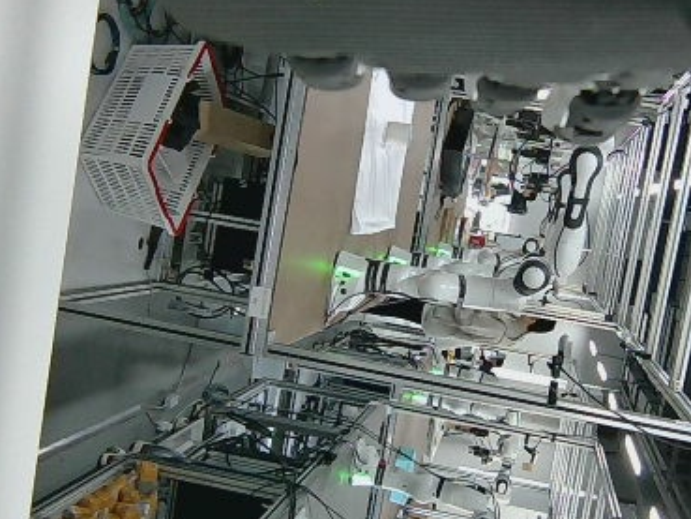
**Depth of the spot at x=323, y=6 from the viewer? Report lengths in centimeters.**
11.2 centimeters.

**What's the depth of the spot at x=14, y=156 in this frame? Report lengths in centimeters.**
102.0 centimeters.

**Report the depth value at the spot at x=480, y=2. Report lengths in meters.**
0.105 meters.

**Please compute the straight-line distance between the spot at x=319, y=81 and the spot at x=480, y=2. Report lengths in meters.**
0.053 meters.

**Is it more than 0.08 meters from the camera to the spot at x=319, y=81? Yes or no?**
Yes.

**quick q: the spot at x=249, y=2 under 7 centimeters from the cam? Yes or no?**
No.

